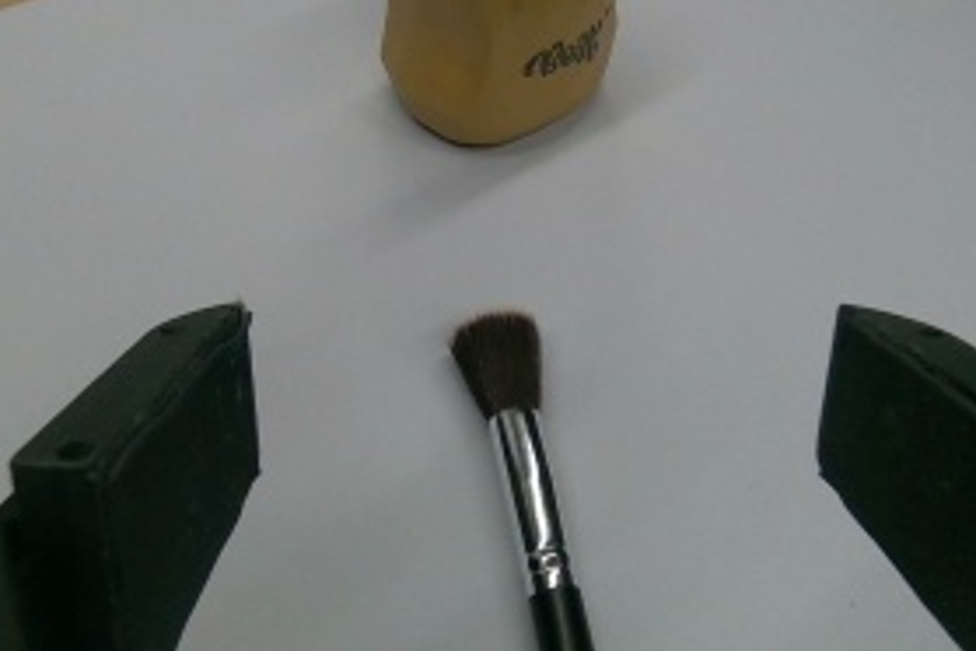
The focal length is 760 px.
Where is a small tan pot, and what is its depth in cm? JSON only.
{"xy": [501, 15], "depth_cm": 23.2}
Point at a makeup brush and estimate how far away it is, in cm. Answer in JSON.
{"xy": [498, 344], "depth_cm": 20.4}
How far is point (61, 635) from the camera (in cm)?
6.7
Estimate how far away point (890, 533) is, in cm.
8.6
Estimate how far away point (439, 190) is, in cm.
26.0
